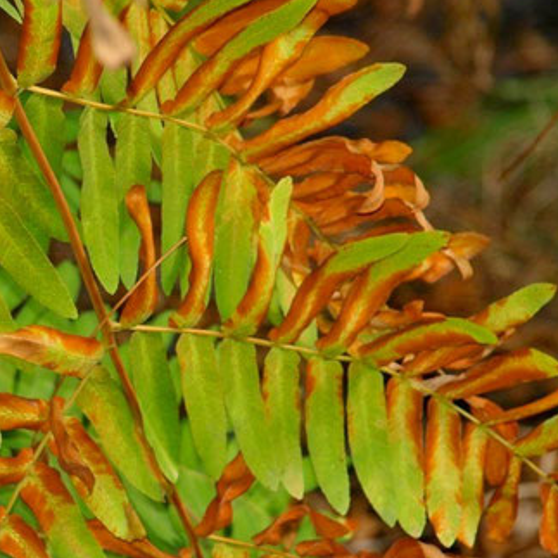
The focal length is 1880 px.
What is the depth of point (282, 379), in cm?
54.4
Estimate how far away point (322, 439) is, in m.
0.541
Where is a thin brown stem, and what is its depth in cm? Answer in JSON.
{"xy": [85, 270], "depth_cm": 54.9}
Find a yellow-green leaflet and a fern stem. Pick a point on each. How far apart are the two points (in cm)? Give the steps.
Yellow-green leaflet: pixel (99, 197), depth ≈ 53.4 cm
Fern stem: pixel (389, 372), depth ≈ 54.7 cm
Difference across the image ≈ 9.8 cm
Depth difference = 54.7 - 53.4 = 1.3 cm
Total distance = sqrt(difference across the image^2 + depth difference^2) = sqrt(9.8^2 + 1.3^2) = 9.9 cm
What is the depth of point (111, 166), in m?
0.538
